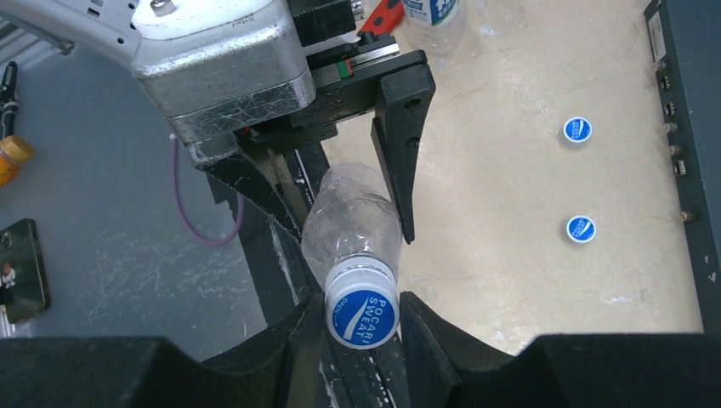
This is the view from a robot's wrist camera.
Locate the labelled bottle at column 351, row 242 in 3D relative to the camera. Output x, y, z in cm, where the axes are x right, y down, z forward. -> (-0.7, 1.7, 17.9)
